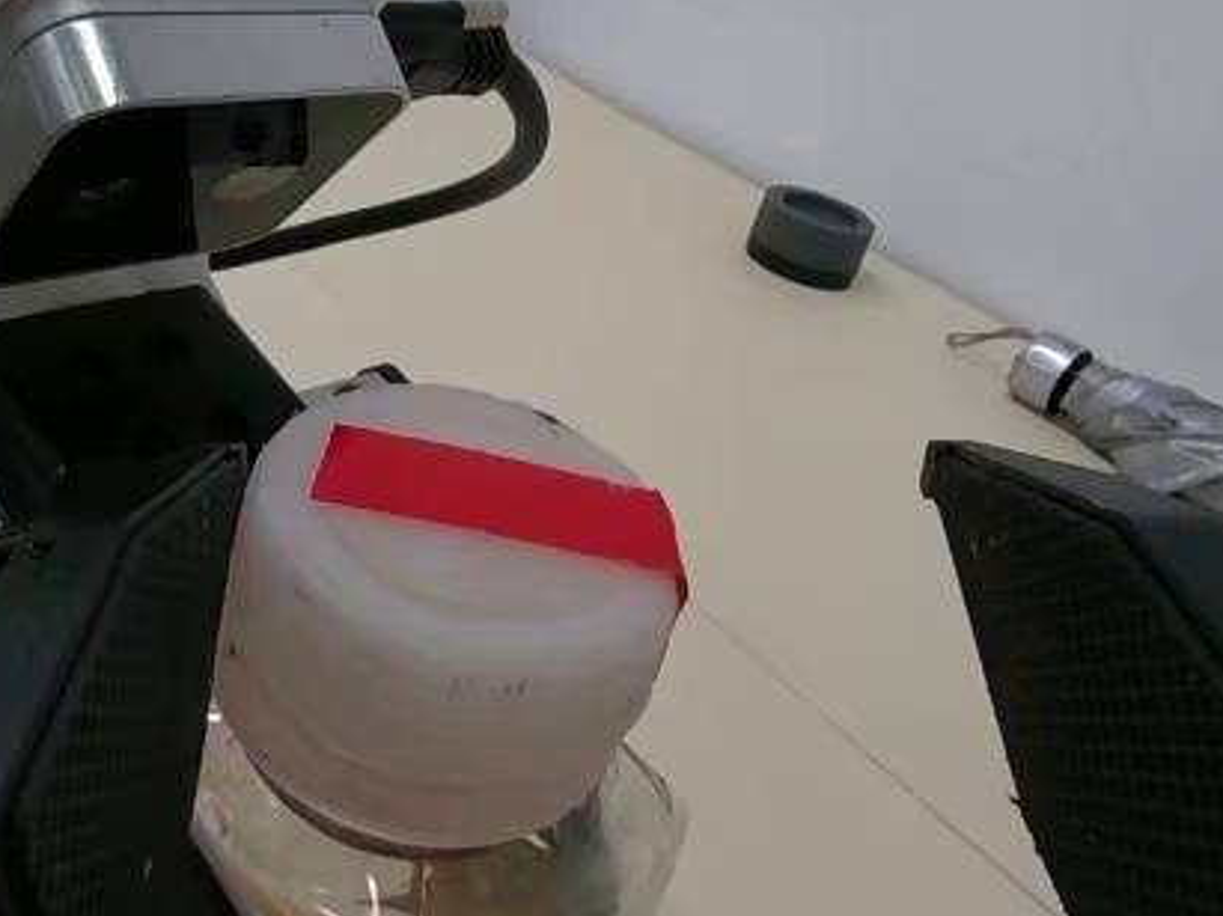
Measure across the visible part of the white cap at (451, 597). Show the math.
Real size: about 4.4 cm
Edge pixels: (390, 842), (500, 401)
Apparent size = sqrt((500 - 390)^2 + (842 - 401)^2) = 455 px
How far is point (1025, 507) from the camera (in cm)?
8.5
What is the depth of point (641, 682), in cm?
10.1
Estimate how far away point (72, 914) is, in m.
0.064
